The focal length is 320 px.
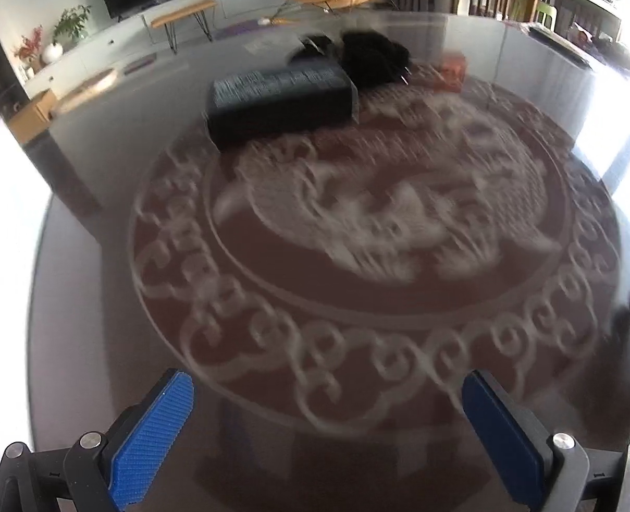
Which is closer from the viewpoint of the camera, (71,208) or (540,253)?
(540,253)

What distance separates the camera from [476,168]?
0.624 feet

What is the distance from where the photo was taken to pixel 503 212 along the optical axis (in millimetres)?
169

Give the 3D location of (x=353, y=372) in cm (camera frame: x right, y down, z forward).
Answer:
(1.6, 4.9, 13.1)

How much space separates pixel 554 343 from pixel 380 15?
0.521m

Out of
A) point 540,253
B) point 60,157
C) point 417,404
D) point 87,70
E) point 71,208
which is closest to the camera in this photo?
point 417,404

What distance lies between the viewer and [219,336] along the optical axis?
146mm

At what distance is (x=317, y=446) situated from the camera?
0.115m

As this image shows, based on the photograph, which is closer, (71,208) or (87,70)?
(71,208)

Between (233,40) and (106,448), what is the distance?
0.491 meters

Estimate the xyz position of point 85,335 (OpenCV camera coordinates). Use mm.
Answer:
(-137, 44, 153)

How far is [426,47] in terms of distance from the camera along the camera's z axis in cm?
31.8

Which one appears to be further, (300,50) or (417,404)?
(300,50)

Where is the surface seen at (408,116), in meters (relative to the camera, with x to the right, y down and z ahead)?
(0.071, -0.110, 0.229)

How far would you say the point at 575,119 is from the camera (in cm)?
22.9

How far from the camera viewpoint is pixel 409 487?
0.100 m

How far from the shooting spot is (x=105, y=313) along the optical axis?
0.523ft

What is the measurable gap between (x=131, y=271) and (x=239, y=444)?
0.119 meters

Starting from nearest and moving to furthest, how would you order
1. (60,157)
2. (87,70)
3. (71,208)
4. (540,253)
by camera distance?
(540,253) → (71,208) → (60,157) → (87,70)

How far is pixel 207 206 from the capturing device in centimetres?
19.3

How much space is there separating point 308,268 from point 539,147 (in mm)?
205

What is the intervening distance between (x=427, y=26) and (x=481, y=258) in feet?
1.361

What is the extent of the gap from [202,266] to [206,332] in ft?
0.127
